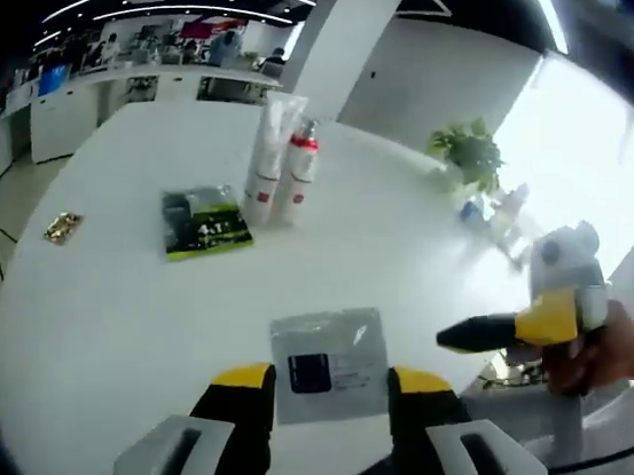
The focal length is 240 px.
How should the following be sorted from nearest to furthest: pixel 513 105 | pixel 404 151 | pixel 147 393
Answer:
pixel 147 393 < pixel 404 151 < pixel 513 105

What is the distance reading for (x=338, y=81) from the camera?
93.17 inches

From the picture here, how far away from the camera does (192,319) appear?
0.691 feet

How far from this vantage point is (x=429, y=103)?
2287mm

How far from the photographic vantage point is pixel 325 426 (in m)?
0.172

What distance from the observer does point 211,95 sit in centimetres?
245.2

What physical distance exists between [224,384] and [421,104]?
308.6 centimetres

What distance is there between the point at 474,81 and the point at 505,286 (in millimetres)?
2531

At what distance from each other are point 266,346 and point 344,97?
2955mm

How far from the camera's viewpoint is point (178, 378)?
162 mm

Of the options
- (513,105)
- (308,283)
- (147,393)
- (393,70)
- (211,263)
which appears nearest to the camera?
(147,393)

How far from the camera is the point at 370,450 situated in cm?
16.0

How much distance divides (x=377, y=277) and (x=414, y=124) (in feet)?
9.114

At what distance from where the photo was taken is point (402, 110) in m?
2.575

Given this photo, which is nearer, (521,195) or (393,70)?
(521,195)

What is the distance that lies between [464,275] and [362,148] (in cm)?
65.3

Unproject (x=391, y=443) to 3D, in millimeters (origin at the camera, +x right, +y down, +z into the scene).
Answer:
(71, 205, 168)

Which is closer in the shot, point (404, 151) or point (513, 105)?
point (404, 151)

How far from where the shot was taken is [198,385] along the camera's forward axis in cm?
16.6

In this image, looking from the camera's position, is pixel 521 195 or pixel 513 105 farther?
pixel 513 105

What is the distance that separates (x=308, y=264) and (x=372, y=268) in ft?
0.340

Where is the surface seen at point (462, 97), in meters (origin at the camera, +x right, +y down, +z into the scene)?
(1.523, -1.566, 1.955)

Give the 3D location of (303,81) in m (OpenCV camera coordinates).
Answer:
(-0.177, -1.700, 2.243)
